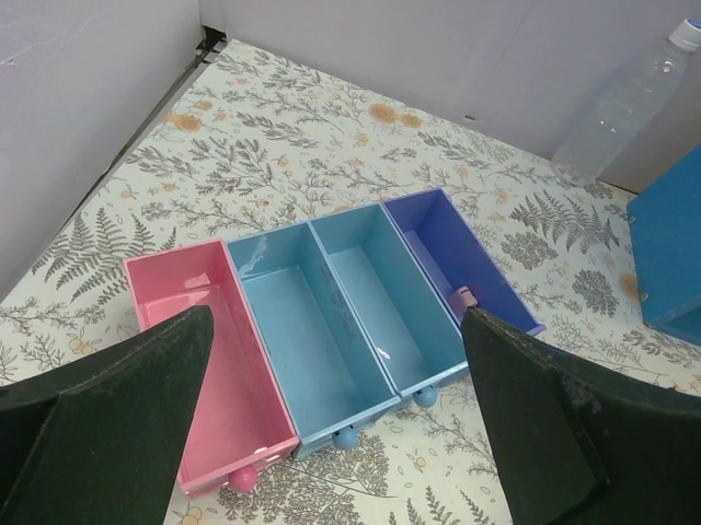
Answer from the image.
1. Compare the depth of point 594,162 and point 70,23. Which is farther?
point 594,162
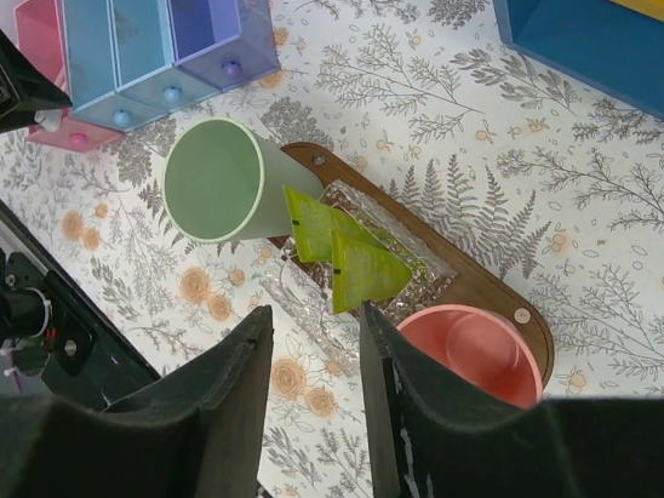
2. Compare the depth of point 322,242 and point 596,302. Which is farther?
point 596,302
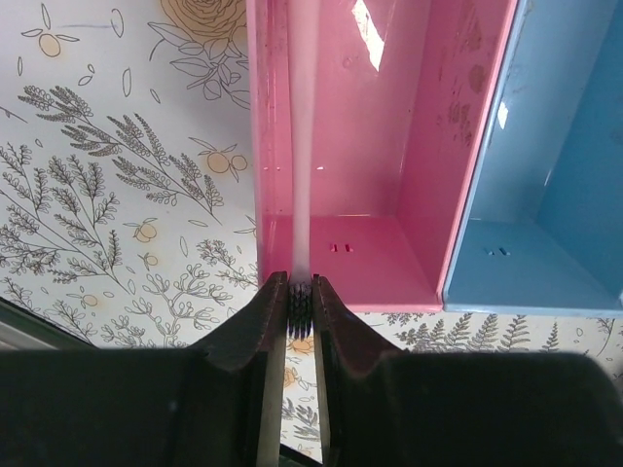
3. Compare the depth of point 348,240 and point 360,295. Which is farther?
point 348,240
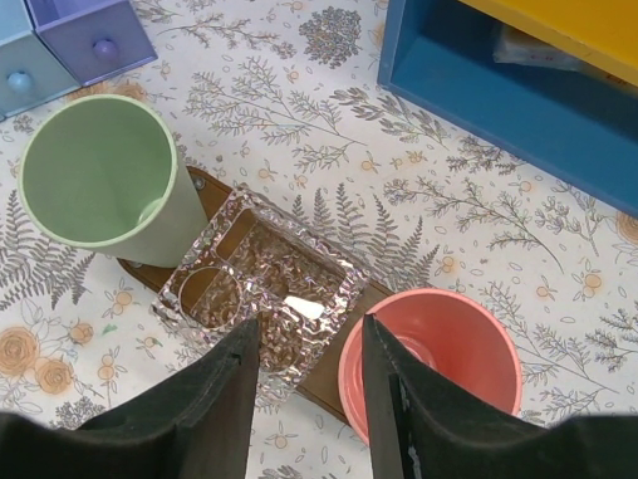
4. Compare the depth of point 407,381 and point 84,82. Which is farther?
point 84,82
